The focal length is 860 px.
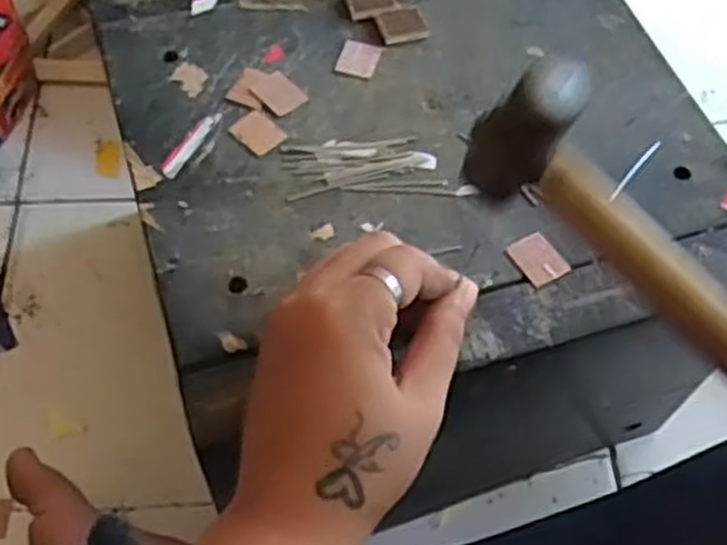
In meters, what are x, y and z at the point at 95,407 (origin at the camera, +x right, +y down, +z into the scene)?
(-0.172, 0.087, 0.556)

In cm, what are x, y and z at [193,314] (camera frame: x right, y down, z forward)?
(-7.0, 1.7, 35.6)

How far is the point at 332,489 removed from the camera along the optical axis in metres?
0.280

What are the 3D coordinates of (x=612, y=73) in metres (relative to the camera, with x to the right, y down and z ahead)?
(0.128, -0.102, 0.440)

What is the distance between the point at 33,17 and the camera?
713 mm

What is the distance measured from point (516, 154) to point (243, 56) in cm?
22.9

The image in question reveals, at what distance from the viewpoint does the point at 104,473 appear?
20.84 inches

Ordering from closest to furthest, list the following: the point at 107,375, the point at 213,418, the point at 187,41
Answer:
the point at 213,418, the point at 187,41, the point at 107,375

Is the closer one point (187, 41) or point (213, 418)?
point (213, 418)

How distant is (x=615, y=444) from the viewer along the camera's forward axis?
552 millimetres

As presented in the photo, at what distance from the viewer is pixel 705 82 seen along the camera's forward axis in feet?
2.388

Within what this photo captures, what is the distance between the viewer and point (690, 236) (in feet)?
1.272

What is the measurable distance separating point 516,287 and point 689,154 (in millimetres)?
118

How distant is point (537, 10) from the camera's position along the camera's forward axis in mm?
466

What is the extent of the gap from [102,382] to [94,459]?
0.053 meters

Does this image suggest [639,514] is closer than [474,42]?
Yes

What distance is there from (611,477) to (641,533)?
0.541 feet

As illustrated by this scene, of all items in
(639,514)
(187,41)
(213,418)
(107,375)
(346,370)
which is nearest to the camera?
(346,370)

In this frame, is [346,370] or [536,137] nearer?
[536,137]

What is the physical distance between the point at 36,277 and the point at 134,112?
23.5 centimetres

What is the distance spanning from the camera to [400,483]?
29.7 centimetres

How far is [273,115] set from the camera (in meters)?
0.417

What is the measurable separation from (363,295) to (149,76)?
0.203 m
